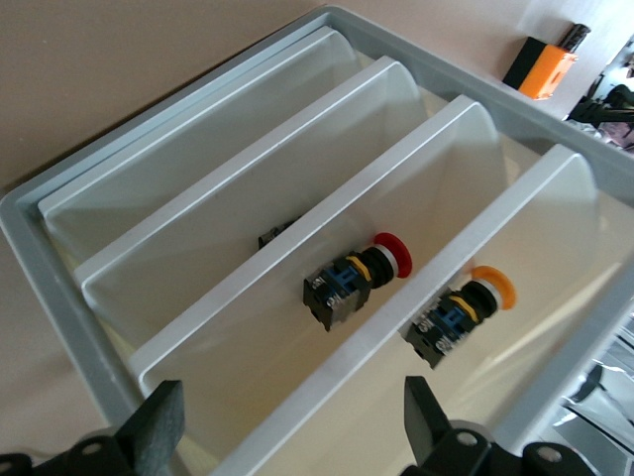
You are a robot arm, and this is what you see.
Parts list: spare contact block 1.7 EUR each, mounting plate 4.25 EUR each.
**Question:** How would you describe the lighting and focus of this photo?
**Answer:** Evenly lit and fairly sharp

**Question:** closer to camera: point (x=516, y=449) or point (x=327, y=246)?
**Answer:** point (x=516, y=449)

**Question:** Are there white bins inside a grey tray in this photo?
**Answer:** Yes, several white bins sit inside a grey tray.

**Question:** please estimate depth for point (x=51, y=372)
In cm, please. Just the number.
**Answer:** 36.3

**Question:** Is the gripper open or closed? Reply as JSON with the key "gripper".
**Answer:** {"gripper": "open"}

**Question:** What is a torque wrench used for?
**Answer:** A torque wrench is used to tighten bolts or nuts to a set torque.

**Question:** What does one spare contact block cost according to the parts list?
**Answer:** One spare contact block costs 1.7 EUR.

